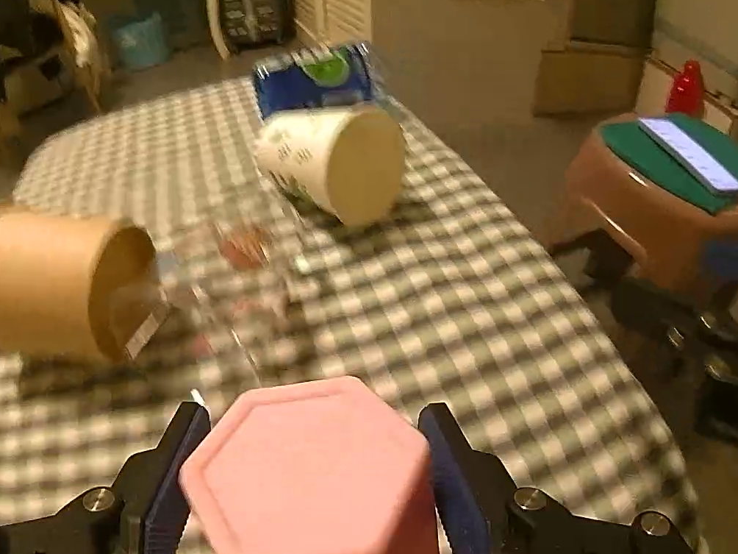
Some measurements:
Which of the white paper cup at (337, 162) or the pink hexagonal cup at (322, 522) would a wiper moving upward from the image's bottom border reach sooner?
the pink hexagonal cup
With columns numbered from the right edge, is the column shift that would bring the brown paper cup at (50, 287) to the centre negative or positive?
negative
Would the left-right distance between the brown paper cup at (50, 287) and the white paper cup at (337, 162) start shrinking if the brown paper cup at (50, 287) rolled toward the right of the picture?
yes
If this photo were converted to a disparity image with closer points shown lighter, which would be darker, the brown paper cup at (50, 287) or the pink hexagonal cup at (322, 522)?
the brown paper cup
